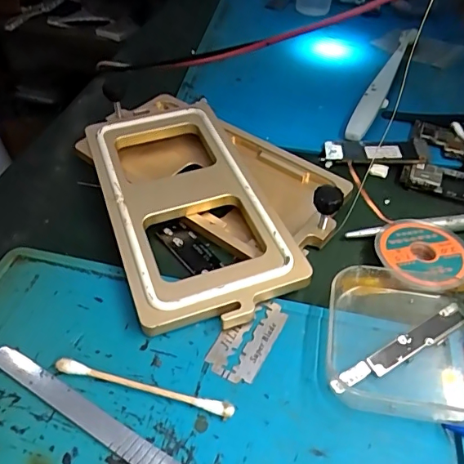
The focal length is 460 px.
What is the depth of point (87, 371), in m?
0.176
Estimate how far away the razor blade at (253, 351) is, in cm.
19.7
